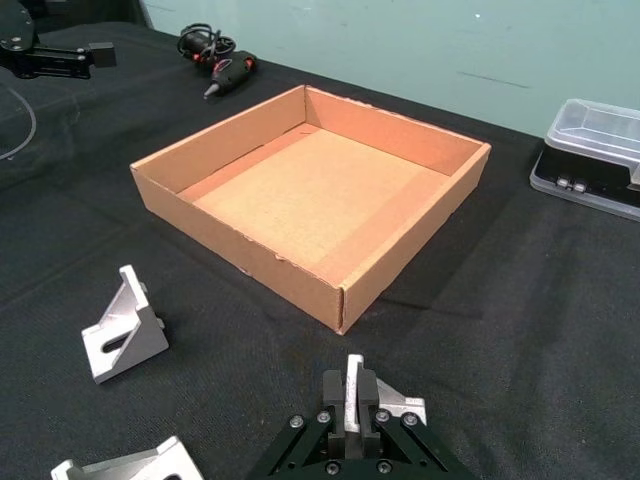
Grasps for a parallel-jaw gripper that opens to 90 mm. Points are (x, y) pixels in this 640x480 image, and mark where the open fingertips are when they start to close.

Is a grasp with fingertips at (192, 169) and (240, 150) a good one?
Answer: No

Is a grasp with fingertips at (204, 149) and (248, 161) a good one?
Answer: Yes

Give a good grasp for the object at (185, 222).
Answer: [[177, 262], [245, 229]]

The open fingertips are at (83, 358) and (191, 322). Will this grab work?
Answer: Yes

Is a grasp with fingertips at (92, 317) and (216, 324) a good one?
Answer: No

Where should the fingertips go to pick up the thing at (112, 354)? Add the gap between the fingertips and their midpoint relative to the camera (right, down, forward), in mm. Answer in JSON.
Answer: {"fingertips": [[109, 295], [142, 378]], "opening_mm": 66, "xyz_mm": [-109, 52, 218]}

